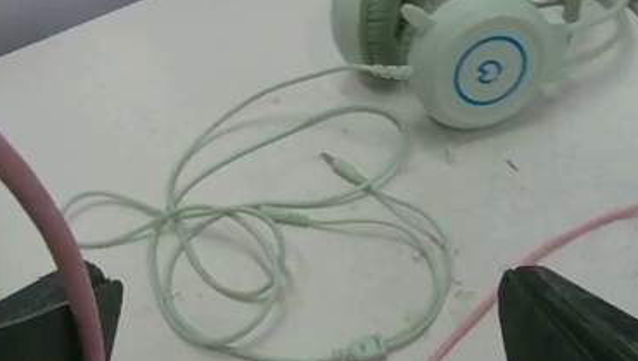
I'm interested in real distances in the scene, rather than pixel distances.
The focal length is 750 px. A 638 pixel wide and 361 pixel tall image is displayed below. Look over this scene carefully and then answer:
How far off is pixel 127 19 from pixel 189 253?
1.047 ft

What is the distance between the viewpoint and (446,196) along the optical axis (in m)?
0.50

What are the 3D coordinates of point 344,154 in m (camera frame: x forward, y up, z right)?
(0.542, 0.018, 0.019)

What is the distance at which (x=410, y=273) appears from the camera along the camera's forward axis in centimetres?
45.9

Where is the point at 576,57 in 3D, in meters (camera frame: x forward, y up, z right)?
(0.559, 0.091, 0.192)

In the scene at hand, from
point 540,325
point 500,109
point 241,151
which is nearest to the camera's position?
point 540,325

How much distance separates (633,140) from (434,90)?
14.1cm

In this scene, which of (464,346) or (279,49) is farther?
(279,49)

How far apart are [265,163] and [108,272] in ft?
0.44

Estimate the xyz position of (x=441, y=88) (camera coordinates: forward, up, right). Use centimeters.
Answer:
(49.7, 6.0, 8.1)

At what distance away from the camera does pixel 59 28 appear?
2.498ft

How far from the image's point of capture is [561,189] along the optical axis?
0.49m

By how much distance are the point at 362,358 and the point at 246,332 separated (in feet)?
0.23

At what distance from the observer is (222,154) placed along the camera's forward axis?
1.846 ft

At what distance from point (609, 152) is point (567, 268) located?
0.340ft

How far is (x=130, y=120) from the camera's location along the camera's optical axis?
2.000 ft

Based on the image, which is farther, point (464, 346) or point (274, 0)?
point (274, 0)

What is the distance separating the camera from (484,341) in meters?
0.42

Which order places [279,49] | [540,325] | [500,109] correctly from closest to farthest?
1. [540,325]
2. [500,109]
3. [279,49]

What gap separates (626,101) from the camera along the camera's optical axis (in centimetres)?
53.4

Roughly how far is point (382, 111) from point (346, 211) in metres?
0.10

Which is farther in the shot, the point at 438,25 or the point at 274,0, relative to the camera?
the point at 274,0

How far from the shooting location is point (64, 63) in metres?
0.69
